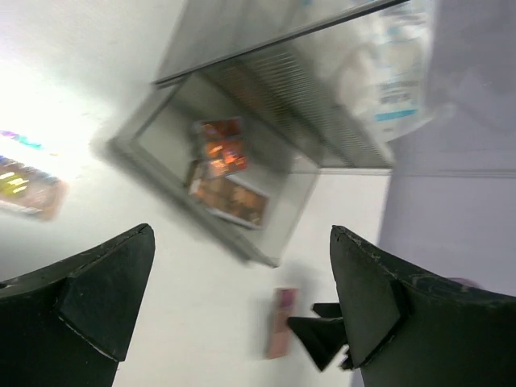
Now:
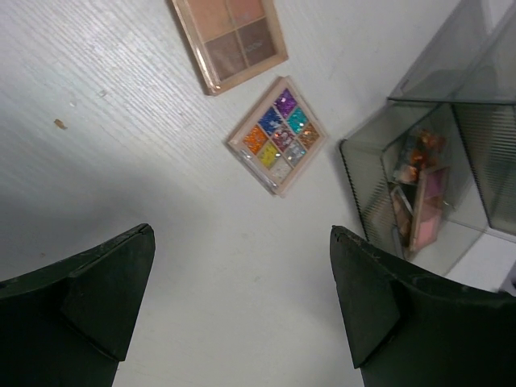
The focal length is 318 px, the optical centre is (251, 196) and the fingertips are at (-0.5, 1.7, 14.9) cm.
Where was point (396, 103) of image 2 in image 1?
[163, 84]
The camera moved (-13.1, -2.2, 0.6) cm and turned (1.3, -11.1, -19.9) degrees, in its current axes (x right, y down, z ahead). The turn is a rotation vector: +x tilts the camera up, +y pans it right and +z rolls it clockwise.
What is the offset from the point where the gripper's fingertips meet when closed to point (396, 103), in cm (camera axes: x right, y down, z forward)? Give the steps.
Same point in image 1: (163, 84)
Lens distortion: small
With the camera's turn undone = (163, 84) rotated by (-1.3, 11.1, 19.9) degrees = (266, 82)
Disparity in x = 266 - 396 = -130 px
Pixels from centre = 266 - 251 = 15 px
Depth = (focal length × move right - pixels from centre × move ahead) / disparity = (318 × (-13.1) - 15 × 0.6) / (-130) = (-4165.8 - 9) / (-130) = -4174.8 / (-130) = 32.1 cm
Right of the camera = (x - centre x) × depth / focal length = (396 - 251) × 32.1 / 318 = 14.6 cm
Down from the camera = (y - centre y) × depth / focal length = (103 - 196) × 32.1 / 318 = -9.4 cm
Offset = (right, down, depth) - fingertips = (14.6, -9.4, 32.1) - (-0.5, 1.7, 14.9) = (15.1, -11.1, 17.2) cm
Between the fingers? no
